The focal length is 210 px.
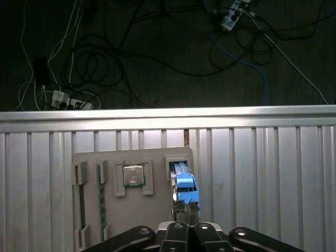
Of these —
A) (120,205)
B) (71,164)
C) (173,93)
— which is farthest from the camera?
(173,93)

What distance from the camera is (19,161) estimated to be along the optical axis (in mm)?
361

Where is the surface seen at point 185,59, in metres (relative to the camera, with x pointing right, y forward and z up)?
(0.101, 1.185, 0.394)

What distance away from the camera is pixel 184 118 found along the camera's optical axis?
1.194 feet

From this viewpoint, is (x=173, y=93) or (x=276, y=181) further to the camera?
(x=173, y=93)

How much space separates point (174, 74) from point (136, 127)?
2.891 ft

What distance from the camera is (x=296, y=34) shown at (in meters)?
1.193

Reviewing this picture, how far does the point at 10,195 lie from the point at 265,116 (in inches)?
18.50

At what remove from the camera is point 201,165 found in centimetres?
36.2

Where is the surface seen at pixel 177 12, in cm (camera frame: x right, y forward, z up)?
(5.6, 118.2, 66.7)

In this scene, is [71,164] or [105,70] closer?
[71,164]

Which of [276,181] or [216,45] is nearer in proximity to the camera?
[276,181]

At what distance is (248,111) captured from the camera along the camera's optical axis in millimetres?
363

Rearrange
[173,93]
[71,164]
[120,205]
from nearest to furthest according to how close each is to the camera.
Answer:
[71,164]
[120,205]
[173,93]

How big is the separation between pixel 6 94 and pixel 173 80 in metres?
0.990

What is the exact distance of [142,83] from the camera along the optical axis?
118.4cm

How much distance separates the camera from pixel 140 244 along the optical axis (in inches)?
3.89

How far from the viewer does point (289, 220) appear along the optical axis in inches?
14.22

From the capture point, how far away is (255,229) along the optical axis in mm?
361

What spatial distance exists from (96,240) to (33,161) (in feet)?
0.574

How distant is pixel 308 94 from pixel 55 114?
1.315m

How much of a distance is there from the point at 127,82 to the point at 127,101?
10.6 centimetres

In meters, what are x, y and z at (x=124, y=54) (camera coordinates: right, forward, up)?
(-0.252, 1.190, 0.424)
